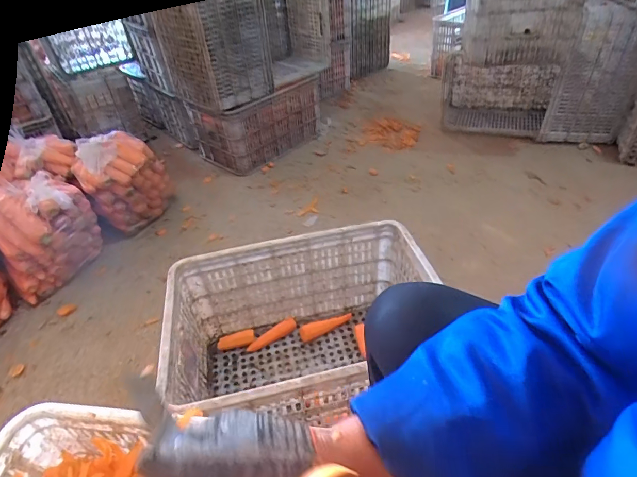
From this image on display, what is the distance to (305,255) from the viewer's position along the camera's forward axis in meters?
0.921

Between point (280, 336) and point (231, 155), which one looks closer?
point (280, 336)

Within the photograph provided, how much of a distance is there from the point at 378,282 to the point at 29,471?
76.7 centimetres

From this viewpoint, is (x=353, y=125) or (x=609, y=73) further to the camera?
(x=353, y=125)

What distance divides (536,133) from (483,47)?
1.997 ft

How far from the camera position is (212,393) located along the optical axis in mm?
922

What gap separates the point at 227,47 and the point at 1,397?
1.397m

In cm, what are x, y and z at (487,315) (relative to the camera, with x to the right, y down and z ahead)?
(14.6, 6.7, 34.2)

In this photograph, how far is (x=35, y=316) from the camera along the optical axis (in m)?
1.176

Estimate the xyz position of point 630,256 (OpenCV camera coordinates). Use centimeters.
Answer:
(20.7, 1.2, 26.1)

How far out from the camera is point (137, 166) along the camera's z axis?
1.353 m

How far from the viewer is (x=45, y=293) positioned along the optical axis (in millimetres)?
1227

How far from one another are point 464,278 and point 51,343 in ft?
4.041

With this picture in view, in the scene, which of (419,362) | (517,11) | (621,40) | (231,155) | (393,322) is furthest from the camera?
(231,155)

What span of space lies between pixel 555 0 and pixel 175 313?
4.439ft

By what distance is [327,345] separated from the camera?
0.992m

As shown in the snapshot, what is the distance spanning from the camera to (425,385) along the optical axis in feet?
1.009

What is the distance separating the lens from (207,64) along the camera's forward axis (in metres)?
1.545

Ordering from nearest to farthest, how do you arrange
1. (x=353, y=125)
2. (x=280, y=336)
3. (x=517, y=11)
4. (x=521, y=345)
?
1. (x=521, y=345)
2. (x=280, y=336)
3. (x=517, y=11)
4. (x=353, y=125)

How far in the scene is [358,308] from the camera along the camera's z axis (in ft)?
3.507

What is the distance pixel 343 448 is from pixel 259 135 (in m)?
1.670

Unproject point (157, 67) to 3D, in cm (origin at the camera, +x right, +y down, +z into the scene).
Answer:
(-83.4, -88.7, 203.1)

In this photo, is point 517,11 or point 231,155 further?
point 231,155
